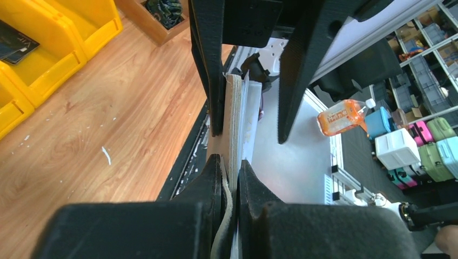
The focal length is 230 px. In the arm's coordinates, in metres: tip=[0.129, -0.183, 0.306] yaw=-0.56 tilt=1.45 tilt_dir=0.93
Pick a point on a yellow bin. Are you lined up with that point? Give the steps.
Yellow bin: pixel (37, 18)
Going straight down, the gripper lands at: (118, 224)
Gap right in the picture ≈ -0.200 m
Gap up in the picture ≈ 0.257 m
Picture right, in the arm's axes = (cos(yaw), sin(yaw)) = (cos(-0.56), sin(-0.56)) = (0.847, -0.531)
Picture up, in the arm's axes = (-sin(yaw), cos(yaw)) = (0.531, 0.847)
Move = gap right × picture right + gap up × picture up = -0.200 × (0.847, -0.531) + 0.257 × (0.531, 0.847) = (-0.033, 0.324) m
Target = tip + move = (0.129, -0.183) + (-0.033, 0.324) = (0.096, 0.141) m
Length of the move = √((-0.033)² + 0.324²) = 0.326 m
Lined up (within 0.02 m)? 0.326 ≥ 0.02, so no
